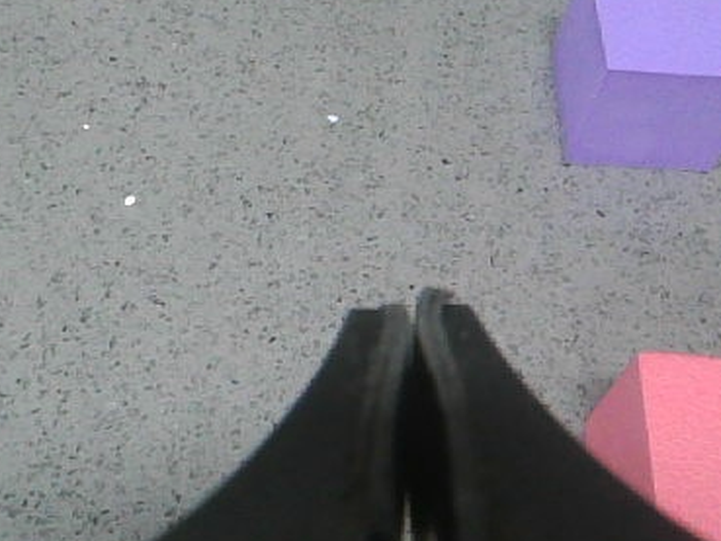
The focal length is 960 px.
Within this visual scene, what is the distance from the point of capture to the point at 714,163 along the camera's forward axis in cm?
37.9

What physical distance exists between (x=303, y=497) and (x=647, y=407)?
0.706 feet

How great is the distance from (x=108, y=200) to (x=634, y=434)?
0.662 ft

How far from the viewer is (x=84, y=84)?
0.383m

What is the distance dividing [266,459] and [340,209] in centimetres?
28.5

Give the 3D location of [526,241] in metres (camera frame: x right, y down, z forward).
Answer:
(0.063, -0.011, 0.362)

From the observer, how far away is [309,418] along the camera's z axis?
0.088m

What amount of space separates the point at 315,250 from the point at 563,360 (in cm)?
9.7

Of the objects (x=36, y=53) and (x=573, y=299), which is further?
(x=36, y=53)

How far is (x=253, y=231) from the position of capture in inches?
14.03

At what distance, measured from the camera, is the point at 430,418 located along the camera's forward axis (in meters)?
0.096

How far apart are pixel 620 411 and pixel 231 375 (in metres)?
0.126

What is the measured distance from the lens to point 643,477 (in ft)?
0.885

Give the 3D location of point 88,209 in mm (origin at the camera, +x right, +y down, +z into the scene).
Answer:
(-99, -22, 356)

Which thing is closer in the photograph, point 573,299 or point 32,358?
point 32,358

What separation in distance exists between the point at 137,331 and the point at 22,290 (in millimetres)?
43

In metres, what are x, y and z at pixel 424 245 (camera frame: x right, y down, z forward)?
(0.024, -0.009, 0.359)

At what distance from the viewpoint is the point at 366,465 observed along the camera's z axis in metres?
0.079

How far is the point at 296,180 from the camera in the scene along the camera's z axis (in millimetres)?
368

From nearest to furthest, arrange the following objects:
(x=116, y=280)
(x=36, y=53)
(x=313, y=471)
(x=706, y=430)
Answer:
1. (x=313, y=471)
2. (x=706, y=430)
3. (x=116, y=280)
4. (x=36, y=53)

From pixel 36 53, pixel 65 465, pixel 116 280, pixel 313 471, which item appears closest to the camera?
pixel 313 471

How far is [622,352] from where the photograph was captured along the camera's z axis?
34.3 centimetres

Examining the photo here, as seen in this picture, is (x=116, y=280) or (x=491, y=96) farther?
(x=491, y=96)
